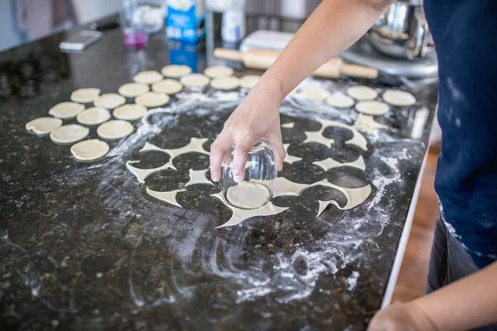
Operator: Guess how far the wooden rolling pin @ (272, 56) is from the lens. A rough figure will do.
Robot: Around 162 cm
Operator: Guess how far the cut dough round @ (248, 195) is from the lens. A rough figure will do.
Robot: Around 112 cm
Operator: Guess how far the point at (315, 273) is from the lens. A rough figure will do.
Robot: Around 98 cm
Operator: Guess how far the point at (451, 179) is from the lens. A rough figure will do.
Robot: Around 99 cm
